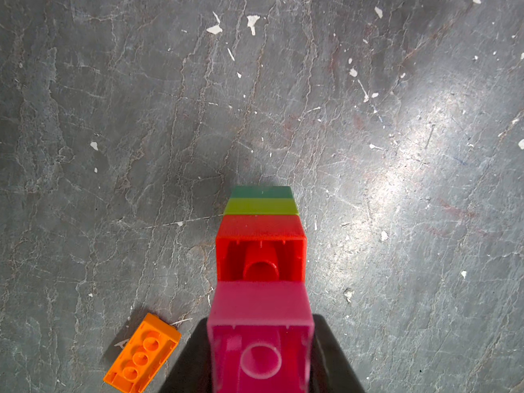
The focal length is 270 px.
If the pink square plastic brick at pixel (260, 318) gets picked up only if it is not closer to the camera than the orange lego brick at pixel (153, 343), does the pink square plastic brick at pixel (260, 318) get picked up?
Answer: no
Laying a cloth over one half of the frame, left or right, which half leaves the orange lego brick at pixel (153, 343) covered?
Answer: left
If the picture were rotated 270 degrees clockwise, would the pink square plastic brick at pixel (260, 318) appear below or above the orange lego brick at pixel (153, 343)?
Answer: above
